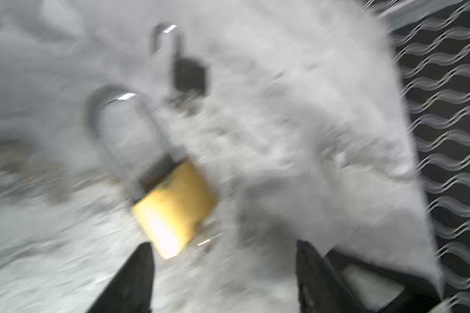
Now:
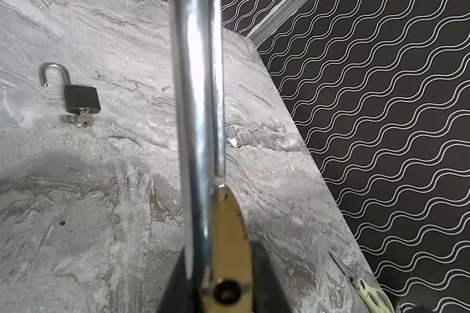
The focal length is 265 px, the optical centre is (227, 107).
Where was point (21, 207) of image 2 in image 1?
[108, 205]
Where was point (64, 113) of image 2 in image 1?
[169, 93]
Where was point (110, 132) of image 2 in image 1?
[212, 124]
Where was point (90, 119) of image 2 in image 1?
[193, 105]
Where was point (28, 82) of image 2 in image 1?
[139, 46]
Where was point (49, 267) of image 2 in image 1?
hidden
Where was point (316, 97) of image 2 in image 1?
[450, 121]
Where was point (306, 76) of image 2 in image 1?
[445, 90]
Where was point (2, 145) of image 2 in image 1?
[101, 123]
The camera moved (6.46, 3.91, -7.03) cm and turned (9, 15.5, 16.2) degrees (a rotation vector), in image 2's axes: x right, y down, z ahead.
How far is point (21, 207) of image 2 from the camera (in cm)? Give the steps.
In image 1: (108, 205)
Lens distortion: small, but non-square pixels can throw off triangulation
Depth by eye ~ 21.3 cm
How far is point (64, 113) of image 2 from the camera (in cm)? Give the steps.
In image 1: (169, 93)
Lens distortion: small
With the camera's turn undone = (169, 93) rotated by (-9, -15.5, -16.2) degrees = (91, 165)
Disparity in y = 165 - 113 = 52 px
Pixels from centre = 165 - 107 = 58 px
Depth = (focal length * move down - pixels from centre * move ahead) / disparity = (265 * 3.91 - 58 * (-7.03)) / 52 = (1036.15 - (-407.74)) / 52 = 1443.89 / 52 = 27.8 cm
